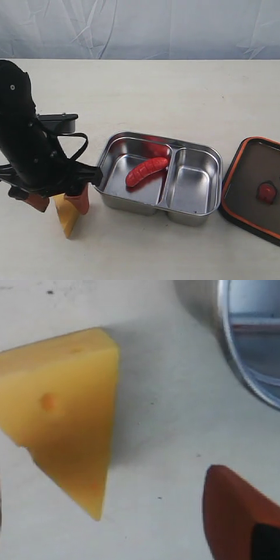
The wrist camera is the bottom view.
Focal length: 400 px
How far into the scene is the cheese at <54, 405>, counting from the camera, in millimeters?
125 millimeters.
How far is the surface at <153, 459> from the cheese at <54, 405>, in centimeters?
7 centimeters.
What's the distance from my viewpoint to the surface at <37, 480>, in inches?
7 inches.
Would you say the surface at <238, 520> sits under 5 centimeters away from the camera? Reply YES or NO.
NO.
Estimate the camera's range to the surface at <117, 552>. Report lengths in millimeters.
207 millimeters.
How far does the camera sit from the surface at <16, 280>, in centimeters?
13 centimeters.
